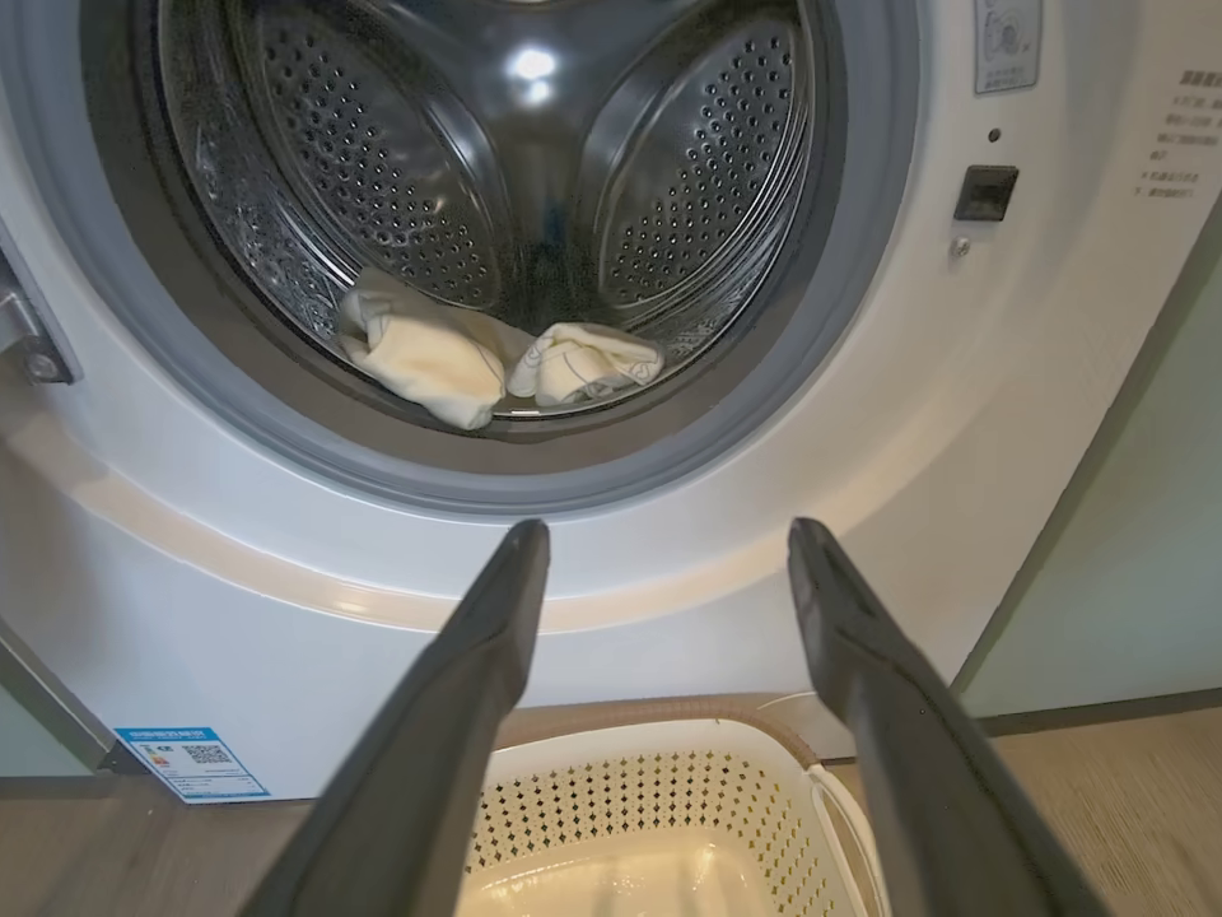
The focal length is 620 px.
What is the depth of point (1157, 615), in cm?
45.1
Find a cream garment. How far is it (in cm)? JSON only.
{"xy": [437, 348], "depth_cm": 35.8}
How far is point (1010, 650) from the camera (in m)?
0.454
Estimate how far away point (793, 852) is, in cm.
43.7
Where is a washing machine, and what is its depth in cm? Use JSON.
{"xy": [867, 195], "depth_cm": 25.4}
